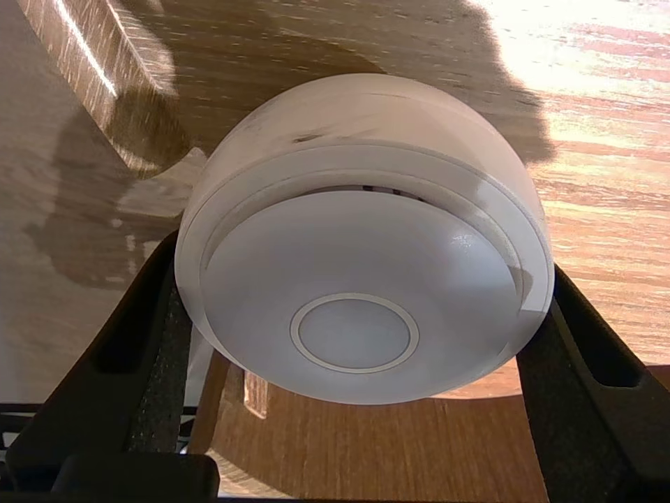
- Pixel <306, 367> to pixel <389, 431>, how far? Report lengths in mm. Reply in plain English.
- As the crow flies, pixel <306, 367> to pixel <389, 431> is 248 millimetres.
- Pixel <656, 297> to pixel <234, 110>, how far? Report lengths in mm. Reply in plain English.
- As the crow flies, pixel <656, 297> to pixel <234, 110> is 185 millimetres.
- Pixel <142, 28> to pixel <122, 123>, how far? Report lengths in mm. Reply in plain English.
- As the crow flies, pixel <142, 28> to pixel <122, 123> is 28 millimetres.
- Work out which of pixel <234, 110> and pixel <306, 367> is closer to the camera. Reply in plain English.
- Pixel <234, 110> and pixel <306, 367> differ in depth, and the closer of them is pixel <306, 367>.
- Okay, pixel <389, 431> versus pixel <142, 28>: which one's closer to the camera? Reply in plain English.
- Of the two, pixel <389, 431> and pixel <142, 28>, the one nearest the camera is pixel <142, 28>.
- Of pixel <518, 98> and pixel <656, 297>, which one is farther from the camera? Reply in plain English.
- Of pixel <656, 297> and pixel <518, 98>, the one sitting further away is pixel <656, 297>.
